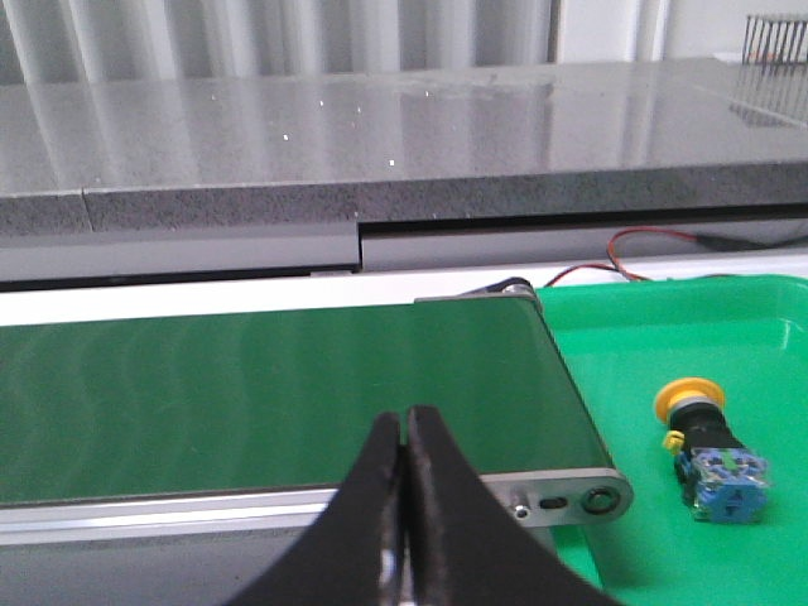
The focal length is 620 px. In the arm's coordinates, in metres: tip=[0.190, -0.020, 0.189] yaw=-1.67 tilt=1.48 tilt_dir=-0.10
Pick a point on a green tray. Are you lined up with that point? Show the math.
Green tray: pixel (734, 331)
Going straight down, the gripper lands: below the picture
Offset right in the picture: about 0.236 m
Offset up in the picture: about 0.315 m
Picture right, in the arm's axes = (cos(yaw), sin(yaw)) = (cos(-1.67), sin(-1.67)) = (-0.099, -0.995)
Picture up, in the arm's axes = (-sin(yaw), cos(yaw)) = (0.995, -0.099)
Move = offset right * picture right + offset up * picture up = 0.236 * (-0.099, -0.995) + 0.315 * (0.995, -0.099) = (0.290, -0.266) m
Goal = tip + move = (0.190, -0.020) + (0.290, -0.266) = (0.480, -0.286) m
Length of the move = sqrt(0.290^2 + (-0.266)^2) = 0.394 m
Lined up (within 0.02 m)? 0.394 >= 0.02, so no
